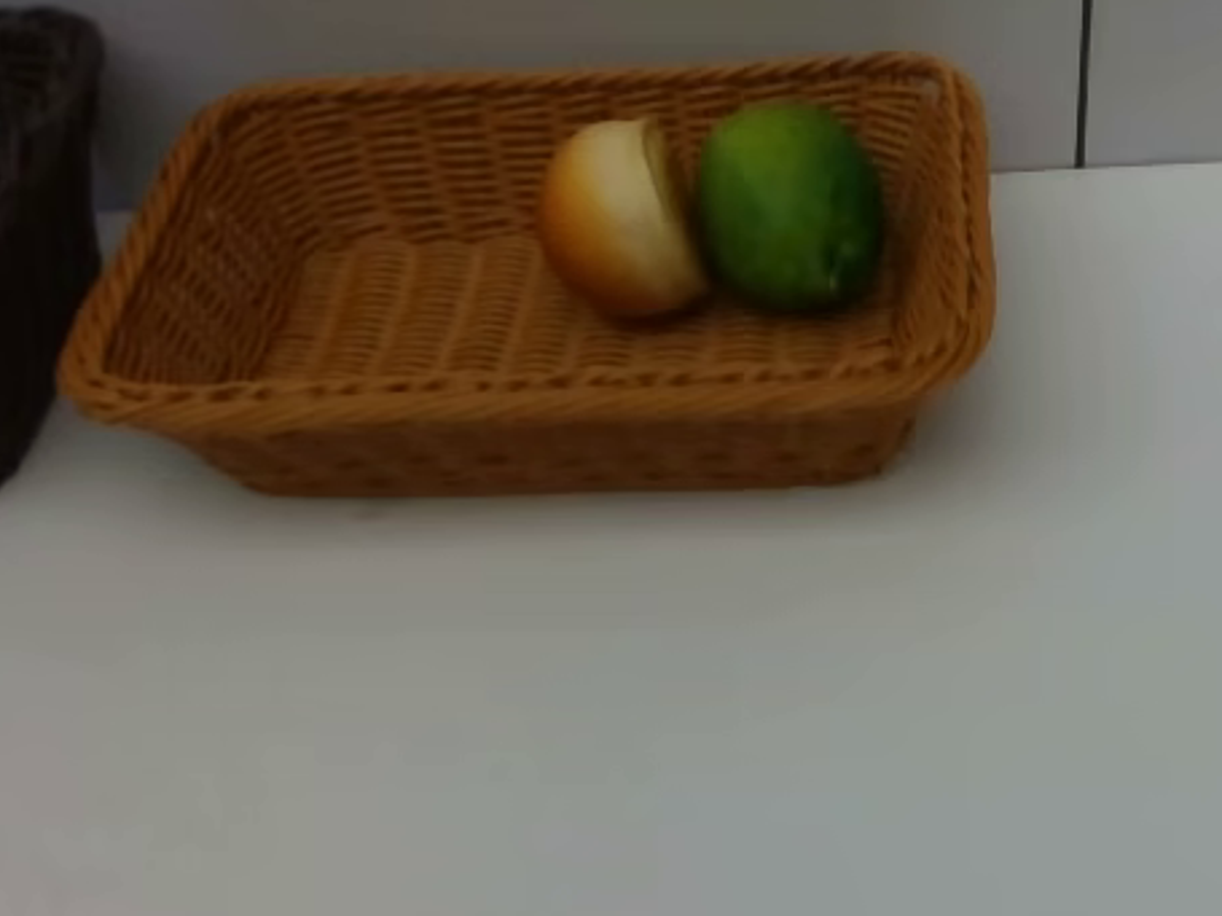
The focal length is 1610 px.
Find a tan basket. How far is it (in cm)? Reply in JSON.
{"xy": [506, 423], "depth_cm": 46.3}
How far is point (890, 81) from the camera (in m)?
0.575
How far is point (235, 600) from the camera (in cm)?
49.9
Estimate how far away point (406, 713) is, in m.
0.461
